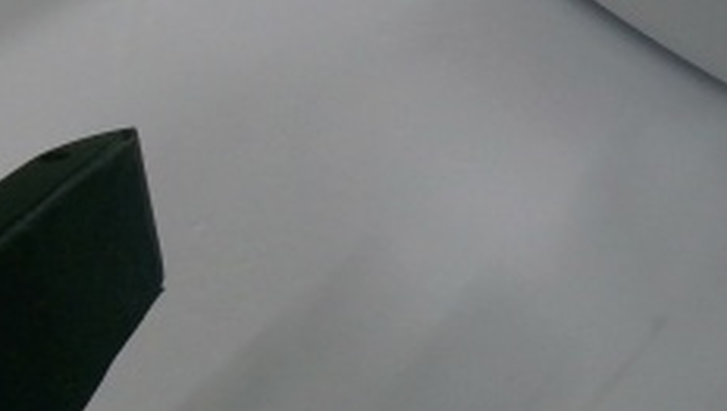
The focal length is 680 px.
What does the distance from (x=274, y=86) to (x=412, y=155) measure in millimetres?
37

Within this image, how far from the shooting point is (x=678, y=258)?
0.440ft

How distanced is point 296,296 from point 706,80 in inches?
4.22

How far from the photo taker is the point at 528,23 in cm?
16.4

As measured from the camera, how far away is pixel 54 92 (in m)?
0.162

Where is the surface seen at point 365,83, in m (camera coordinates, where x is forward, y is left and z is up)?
(0.159, -0.001, 0.029)

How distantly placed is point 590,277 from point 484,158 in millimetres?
34

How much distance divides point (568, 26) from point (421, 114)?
4.5cm

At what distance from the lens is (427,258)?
138 mm

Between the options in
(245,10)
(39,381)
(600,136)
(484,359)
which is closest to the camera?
(39,381)

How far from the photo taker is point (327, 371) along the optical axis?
0.423 ft

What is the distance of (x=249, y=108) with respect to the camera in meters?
0.157

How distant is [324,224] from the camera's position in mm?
143

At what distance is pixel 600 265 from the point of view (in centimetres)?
13.4

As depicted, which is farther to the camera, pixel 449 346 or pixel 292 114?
pixel 292 114

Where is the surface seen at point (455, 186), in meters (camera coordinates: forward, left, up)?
(0.145, -0.020, 0.004)

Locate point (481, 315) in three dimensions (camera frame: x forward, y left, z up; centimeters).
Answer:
(13.1, -2.3, -2.1)

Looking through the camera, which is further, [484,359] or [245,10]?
[245,10]

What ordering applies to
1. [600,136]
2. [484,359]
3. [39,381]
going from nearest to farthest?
[39,381]
[484,359]
[600,136]

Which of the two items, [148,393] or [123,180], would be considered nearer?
[123,180]

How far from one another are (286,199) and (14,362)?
79mm

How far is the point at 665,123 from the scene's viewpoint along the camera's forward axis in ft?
0.487

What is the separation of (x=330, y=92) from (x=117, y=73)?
0.050 m
